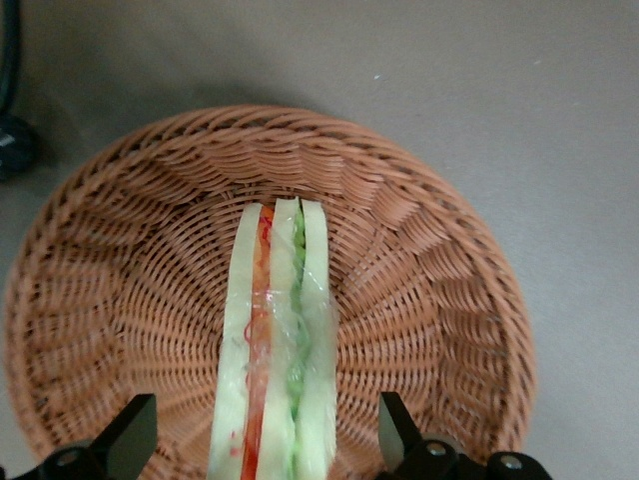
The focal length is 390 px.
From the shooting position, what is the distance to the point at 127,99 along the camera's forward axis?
0.799ft

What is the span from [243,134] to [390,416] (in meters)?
0.14

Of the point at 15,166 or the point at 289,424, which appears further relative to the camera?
the point at 15,166

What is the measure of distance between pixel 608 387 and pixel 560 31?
227mm

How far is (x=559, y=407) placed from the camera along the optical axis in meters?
0.26

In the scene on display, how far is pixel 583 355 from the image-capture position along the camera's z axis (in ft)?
0.83

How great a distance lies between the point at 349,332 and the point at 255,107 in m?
0.14

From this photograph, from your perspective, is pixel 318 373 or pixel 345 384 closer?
pixel 318 373

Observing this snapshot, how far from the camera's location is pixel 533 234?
9.53 inches

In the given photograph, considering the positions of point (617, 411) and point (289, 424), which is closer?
point (289, 424)

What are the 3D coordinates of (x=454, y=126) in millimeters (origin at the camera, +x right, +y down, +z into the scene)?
(80, -72, 234)

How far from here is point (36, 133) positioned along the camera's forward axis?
0.822ft

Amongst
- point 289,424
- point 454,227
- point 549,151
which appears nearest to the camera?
point 289,424

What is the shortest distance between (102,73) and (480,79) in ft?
0.76

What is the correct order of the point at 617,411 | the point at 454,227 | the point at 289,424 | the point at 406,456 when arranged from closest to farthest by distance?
1. the point at 406,456
2. the point at 289,424
3. the point at 454,227
4. the point at 617,411

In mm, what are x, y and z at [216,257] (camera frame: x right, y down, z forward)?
(-67, 8, 246)

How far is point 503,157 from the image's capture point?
0.23 meters

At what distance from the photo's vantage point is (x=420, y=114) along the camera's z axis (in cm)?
23.4

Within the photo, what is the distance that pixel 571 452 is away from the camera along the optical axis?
10.55 inches

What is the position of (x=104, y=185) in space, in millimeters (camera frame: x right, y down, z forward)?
(-113, -31, 200)

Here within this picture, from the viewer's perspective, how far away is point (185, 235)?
0.795 feet

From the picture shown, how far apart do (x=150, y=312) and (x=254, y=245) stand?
97 mm

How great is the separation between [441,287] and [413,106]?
11.0 centimetres
